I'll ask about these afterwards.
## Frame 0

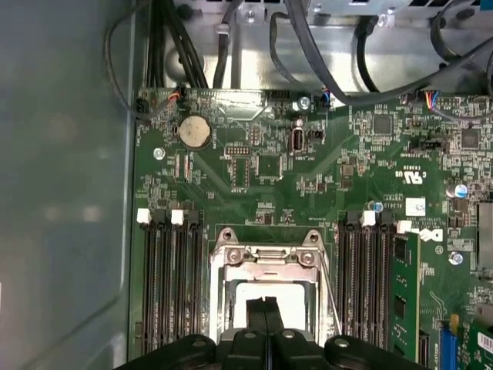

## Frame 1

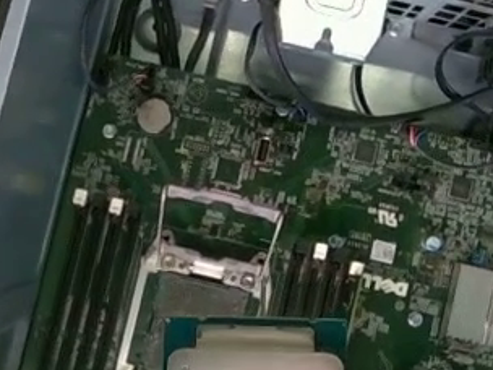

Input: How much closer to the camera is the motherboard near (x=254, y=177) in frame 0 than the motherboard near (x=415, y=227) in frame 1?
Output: 17.4 cm
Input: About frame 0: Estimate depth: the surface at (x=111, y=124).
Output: roughly 17.3 cm
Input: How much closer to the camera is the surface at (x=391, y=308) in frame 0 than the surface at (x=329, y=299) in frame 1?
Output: 17.6 cm
